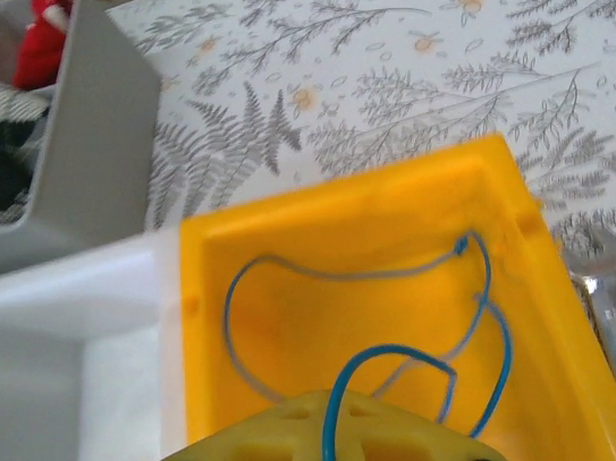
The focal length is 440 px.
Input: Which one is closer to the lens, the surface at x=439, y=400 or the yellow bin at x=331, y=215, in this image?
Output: The yellow bin at x=331, y=215
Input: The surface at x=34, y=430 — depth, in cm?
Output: Approximately 21.0 centimeters
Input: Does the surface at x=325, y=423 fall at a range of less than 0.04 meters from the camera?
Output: No
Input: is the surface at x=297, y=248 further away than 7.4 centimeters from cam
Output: Yes
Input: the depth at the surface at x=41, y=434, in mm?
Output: Approximately 213 millimeters
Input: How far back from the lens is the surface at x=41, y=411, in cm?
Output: Approximately 21.5 centimeters
